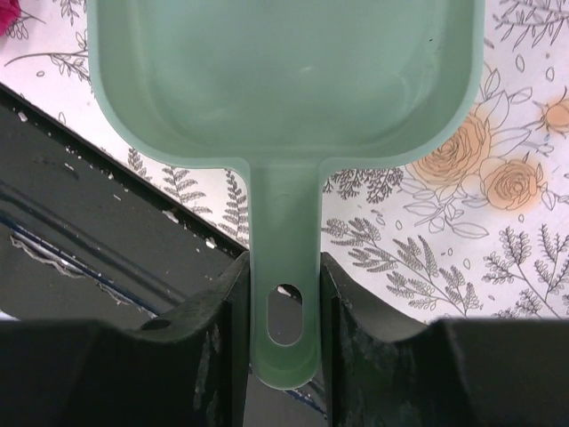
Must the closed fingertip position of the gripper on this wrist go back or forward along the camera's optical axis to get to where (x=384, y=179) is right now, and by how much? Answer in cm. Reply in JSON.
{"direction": "forward", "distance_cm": 3.1}

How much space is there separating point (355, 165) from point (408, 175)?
70 mm

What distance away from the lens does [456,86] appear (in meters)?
0.126

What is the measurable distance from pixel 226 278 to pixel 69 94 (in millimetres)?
132

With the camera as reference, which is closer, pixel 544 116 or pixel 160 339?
pixel 160 339

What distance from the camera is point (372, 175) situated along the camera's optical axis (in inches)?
7.09

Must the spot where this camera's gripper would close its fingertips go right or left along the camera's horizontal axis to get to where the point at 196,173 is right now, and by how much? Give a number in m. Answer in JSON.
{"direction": "left", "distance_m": 0.046}

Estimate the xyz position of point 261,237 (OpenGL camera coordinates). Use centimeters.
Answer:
(-0.9, -0.7, -12.5)

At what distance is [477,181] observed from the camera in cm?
17.9

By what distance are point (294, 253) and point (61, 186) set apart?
0.142m

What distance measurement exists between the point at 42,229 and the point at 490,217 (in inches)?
9.79

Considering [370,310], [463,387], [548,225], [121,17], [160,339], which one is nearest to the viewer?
[463,387]

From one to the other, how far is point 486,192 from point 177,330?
0.566 feet

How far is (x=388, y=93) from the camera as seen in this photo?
0.141 metres

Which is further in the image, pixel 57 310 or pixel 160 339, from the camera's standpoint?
pixel 57 310

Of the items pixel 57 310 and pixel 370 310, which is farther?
pixel 57 310

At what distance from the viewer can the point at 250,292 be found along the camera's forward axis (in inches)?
5.07

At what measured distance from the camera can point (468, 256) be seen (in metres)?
0.195

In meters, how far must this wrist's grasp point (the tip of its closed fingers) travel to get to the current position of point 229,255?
0.059

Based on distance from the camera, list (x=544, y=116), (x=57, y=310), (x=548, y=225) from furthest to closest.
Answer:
(x=57, y=310), (x=548, y=225), (x=544, y=116)

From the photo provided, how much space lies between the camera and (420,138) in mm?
127

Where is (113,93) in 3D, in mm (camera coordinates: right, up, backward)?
(-63, 45, -125)

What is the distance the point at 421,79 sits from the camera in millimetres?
139

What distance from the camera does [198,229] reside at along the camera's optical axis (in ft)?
0.636

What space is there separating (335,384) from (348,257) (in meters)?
0.098

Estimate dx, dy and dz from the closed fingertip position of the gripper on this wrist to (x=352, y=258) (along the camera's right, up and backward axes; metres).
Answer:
(0.038, -0.004, -0.048)

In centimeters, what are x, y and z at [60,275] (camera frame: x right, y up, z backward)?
(-13.4, -3.4, -20.3)
